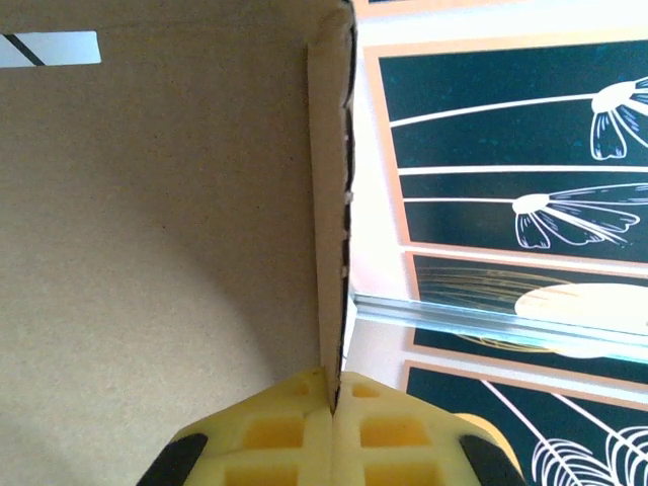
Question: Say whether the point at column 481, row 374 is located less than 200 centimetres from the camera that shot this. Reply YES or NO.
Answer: YES

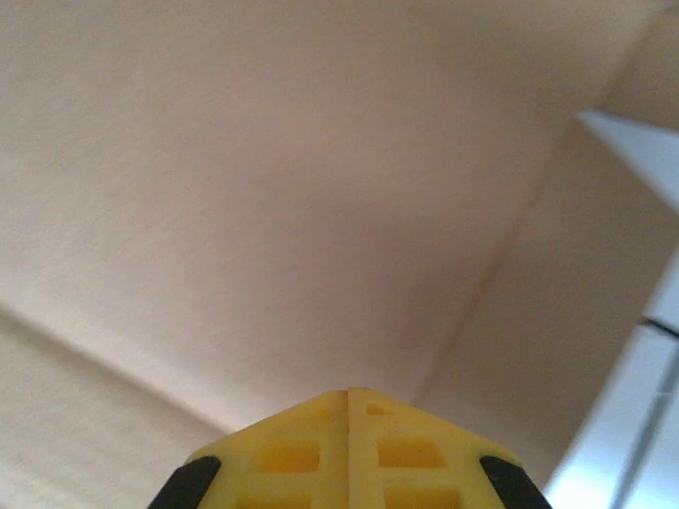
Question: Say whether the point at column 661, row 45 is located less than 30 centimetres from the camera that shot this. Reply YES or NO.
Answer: YES

